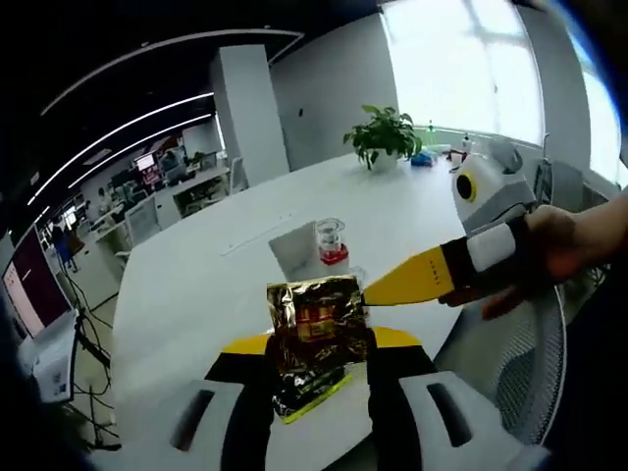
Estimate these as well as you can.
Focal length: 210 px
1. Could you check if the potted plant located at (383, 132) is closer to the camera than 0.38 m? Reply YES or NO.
NO.
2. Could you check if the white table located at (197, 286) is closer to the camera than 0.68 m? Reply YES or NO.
YES.
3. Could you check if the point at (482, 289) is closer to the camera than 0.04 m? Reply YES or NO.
NO.
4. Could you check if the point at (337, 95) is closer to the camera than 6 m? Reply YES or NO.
YES.
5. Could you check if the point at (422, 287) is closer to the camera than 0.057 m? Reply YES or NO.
NO.
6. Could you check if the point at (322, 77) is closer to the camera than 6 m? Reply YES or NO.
YES.
